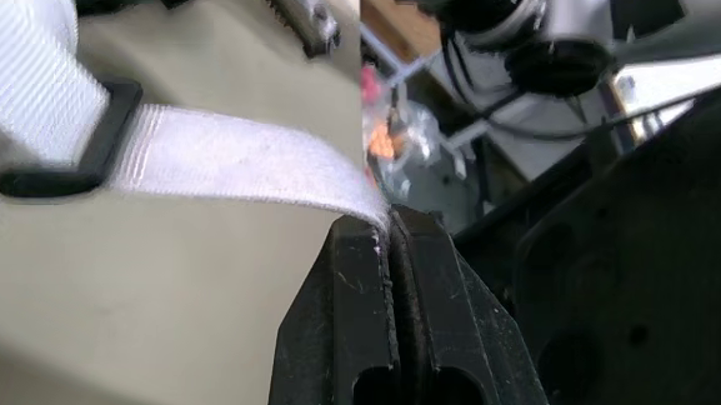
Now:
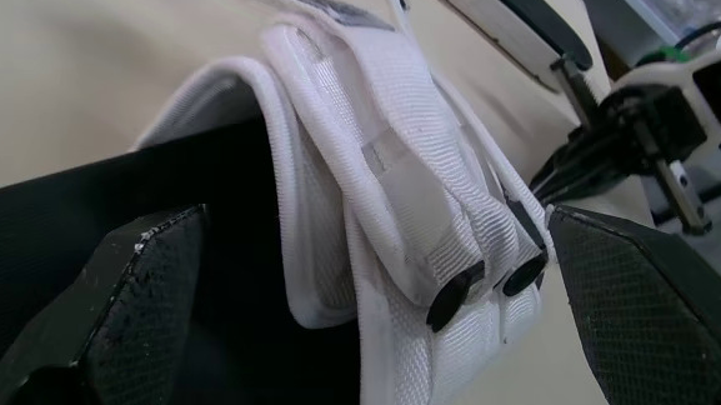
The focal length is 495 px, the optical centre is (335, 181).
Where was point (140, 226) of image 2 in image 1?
on the gripper
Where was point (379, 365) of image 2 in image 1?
out of view
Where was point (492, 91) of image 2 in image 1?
out of view
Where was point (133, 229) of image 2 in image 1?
on the gripper
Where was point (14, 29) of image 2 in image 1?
out of view
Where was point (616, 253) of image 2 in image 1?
on the gripper
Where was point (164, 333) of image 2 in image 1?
on the gripper
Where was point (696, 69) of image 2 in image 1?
out of view
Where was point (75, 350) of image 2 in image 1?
on the gripper
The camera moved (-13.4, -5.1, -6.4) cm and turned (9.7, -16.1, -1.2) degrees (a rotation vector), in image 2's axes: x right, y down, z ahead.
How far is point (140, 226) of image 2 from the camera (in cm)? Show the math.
Match in image 1: it moves with the camera, so can't triangulate
Depth ≈ 8.0 cm
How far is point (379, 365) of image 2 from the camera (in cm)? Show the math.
Match in image 1: out of view, so can't triangulate
Depth ≈ 9.7 cm
